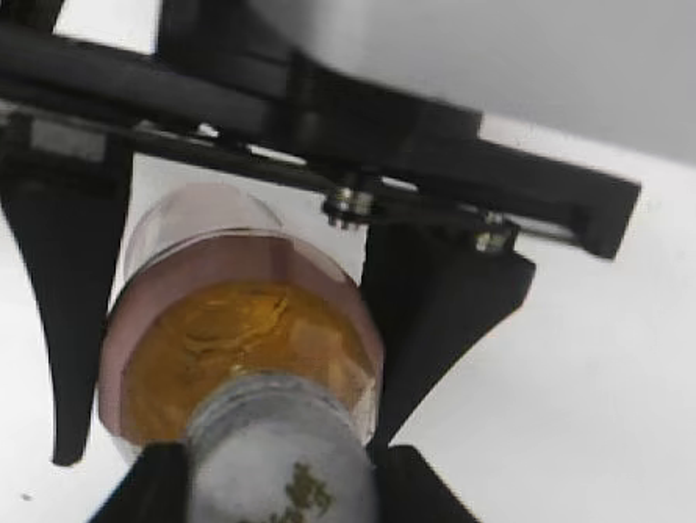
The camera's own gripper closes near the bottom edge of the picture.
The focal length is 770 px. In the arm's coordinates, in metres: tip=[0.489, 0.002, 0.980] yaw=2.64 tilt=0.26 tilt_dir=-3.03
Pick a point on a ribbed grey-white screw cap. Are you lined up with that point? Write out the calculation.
Ribbed grey-white screw cap: pixel (282, 501)
Going straight down, the gripper lands at: (282, 507)
Error right in the image ≈ -0.002 m
Error up in the image ≈ 0.006 m
Image right, in the arm's axes = (cos(yaw), sin(yaw)) = (cos(2.64), sin(2.64)) = (-0.877, 0.481)
Image up, in the arm's axes = (-sin(yaw), cos(yaw)) = (-0.481, -0.877)
Move = error right × image right + error up × image up = -0.002 × (-0.877, 0.481) + 0.006 × (-0.481, -0.877) = (-0.001, -0.006) m
Goal = tip + move = (0.489, 0.002) + (-0.001, -0.006) = (0.488, -0.004) m
Length of the move = √((-0.001)² + (-0.006)²) = 0.006 m
Lined up (within 0.02 m)? 0.006 < 0.02, so yes
